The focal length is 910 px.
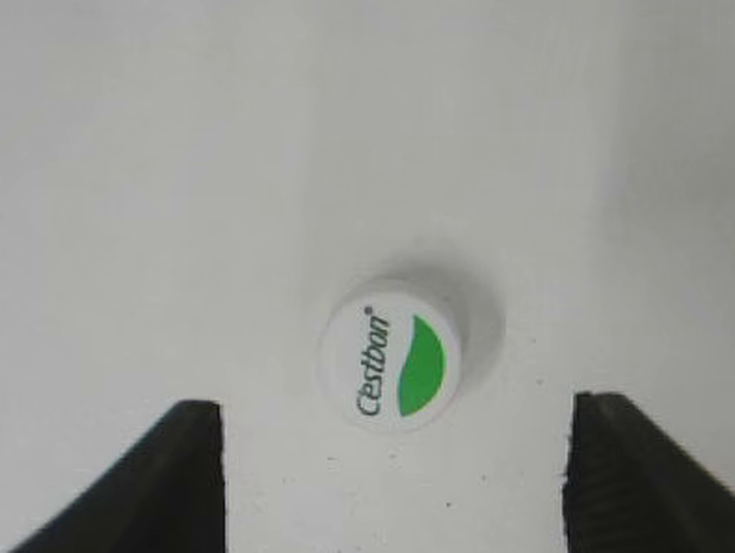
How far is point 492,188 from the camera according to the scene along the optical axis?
185 millimetres

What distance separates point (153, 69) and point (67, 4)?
2.1cm

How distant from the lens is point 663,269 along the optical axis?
18.3cm

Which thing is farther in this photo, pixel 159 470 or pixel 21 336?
pixel 21 336

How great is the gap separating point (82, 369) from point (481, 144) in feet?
0.328

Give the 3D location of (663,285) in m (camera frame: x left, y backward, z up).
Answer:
(-0.060, -0.183, -0.002)

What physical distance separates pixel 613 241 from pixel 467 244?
2.9 cm

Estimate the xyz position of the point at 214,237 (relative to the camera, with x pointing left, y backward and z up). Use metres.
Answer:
(0.032, -0.195, 0.008)

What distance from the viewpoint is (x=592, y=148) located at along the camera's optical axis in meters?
0.181

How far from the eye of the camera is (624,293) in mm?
185

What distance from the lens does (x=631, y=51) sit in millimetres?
177

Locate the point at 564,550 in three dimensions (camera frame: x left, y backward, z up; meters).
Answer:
(-0.043, -0.196, -0.059)

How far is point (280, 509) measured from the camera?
20.3 cm

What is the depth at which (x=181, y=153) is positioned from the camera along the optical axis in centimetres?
19.3

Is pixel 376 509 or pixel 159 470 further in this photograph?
pixel 376 509

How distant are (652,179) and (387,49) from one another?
0.059 meters

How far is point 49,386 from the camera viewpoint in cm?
20.7

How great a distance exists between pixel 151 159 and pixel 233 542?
86mm

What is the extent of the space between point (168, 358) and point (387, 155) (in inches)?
2.57

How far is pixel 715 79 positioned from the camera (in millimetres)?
176

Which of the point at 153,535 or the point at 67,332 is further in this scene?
the point at 67,332
